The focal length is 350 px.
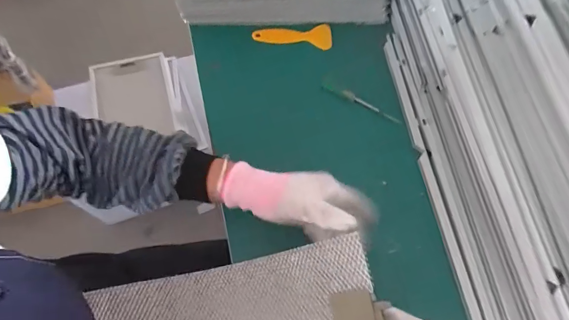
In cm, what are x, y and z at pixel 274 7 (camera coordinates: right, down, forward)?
(-1.8, -25.7, 58.2)

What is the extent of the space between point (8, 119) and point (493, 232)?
0.51m

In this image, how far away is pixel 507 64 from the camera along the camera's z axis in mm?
422

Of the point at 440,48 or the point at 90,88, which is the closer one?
the point at 440,48

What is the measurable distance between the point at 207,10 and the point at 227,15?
3.6 cm

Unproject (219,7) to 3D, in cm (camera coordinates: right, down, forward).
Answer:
(-10.5, -24.8, 56.2)

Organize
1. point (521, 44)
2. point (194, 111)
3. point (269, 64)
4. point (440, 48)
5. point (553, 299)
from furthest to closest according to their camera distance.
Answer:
point (194, 111), point (269, 64), point (440, 48), point (521, 44), point (553, 299)

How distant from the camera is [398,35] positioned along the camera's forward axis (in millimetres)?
551

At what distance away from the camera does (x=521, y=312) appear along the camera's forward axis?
38.1 cm

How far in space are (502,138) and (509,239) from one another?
0.12m

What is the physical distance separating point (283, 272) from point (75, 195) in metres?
0.25

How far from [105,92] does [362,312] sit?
1059 mm

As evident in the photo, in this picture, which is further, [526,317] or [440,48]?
[440,48]

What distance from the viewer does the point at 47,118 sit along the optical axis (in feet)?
1.08

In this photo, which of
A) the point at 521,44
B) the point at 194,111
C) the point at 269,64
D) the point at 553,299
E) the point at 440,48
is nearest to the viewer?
the point at 553,299

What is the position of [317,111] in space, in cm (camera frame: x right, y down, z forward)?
(5.3, -7.9, 55.8)

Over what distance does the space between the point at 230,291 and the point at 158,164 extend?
165 millimetres

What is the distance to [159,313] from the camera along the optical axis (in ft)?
1.28

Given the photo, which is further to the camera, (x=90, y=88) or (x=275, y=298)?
(x=90, y=88)

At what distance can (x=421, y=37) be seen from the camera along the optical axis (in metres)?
0.51

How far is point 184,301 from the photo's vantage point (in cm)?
39.5

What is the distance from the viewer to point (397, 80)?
1.811ft

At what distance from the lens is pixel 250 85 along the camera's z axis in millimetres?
591
